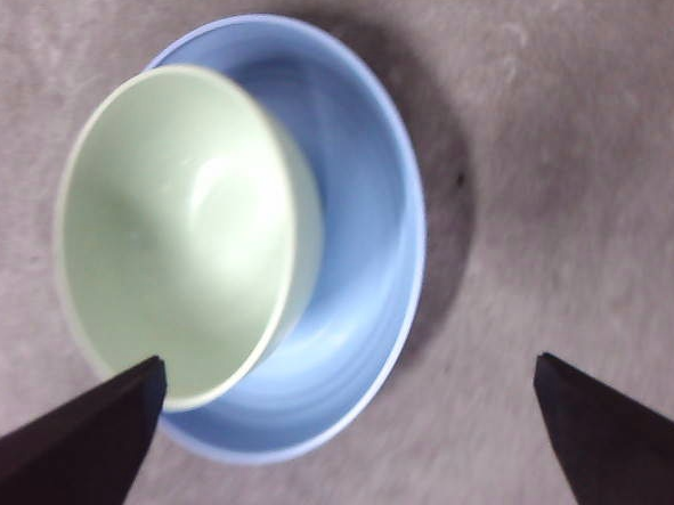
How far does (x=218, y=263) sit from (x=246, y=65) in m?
0.10

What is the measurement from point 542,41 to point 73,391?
0.34 m

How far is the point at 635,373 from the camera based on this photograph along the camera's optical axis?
0.595ft

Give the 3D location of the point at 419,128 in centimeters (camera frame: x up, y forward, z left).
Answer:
(5.4, 22.2, -3.6)

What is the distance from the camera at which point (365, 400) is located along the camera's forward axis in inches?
8.15

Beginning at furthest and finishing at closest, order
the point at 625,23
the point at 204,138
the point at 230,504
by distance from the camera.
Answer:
the point at 230,504, the point at 204,138, the point at 625,23

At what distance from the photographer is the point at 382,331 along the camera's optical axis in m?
0.22

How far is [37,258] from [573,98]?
34.3 cm

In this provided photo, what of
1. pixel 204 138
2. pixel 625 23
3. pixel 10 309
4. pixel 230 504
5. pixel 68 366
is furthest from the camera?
pixel 10 309

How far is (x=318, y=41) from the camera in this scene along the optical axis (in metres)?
0.21

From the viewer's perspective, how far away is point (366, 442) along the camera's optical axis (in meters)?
0.24

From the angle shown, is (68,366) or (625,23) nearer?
(625,23)

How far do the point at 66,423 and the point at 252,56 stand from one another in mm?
199

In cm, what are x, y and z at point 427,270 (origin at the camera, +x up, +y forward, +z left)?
(-0.8, 22.1, -3.9)

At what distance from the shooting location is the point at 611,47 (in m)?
0.18

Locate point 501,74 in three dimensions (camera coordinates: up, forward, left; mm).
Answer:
(71, 203, -65)

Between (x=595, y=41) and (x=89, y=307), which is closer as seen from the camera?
(x=595, y=41)

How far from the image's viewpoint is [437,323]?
21.9 cm

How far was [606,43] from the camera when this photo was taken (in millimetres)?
185

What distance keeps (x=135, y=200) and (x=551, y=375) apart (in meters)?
0.22

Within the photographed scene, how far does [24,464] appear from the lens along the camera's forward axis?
0.258 feet

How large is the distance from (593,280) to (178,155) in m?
0.20
